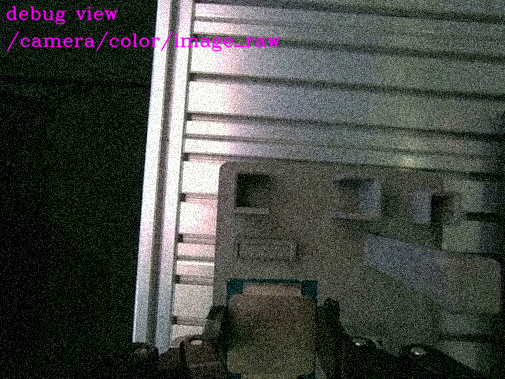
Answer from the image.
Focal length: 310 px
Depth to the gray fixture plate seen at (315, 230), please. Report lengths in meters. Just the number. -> 0.299
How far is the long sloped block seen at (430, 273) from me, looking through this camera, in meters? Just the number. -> 0.178
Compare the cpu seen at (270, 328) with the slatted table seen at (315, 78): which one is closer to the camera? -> cpu
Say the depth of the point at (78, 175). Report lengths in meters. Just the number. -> 1.146
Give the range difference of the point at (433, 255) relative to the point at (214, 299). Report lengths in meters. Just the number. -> -0.118
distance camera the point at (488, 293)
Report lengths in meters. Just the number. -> 0.159
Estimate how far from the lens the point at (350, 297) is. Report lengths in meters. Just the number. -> 0.298
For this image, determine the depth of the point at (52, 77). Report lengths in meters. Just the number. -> 1.163
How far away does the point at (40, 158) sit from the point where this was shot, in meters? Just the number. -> 1.149
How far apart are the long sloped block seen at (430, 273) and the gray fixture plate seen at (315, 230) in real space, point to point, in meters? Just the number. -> 0.128
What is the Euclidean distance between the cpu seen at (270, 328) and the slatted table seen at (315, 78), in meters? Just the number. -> 0.245
